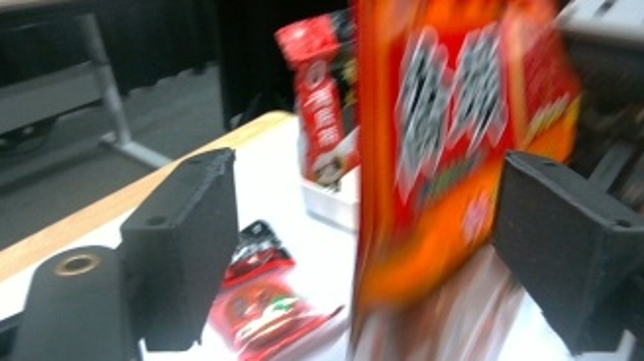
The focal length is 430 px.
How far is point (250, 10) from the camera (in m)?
1.38
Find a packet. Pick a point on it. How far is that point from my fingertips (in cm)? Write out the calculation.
Where the fingertips would meet: pixel (358, 177), depth ≈ 10.8 cm
Packet: pixel (315, 40), depth ≈ 38.4 cm
Ahead = object depth - fingertip depth = 38.4 - 10.8 = 27.6 cm
Right of the fingertips ≈ -2.7 cm
Down from the fingertips ≈ -13.6 cm
Straight-line distance = √(ahead² + right² + down²) = √(27.6² + (-2.7)² + (-13.6)²) = 30.9 cm
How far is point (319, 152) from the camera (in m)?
0.44
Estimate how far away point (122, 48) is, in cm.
217.8
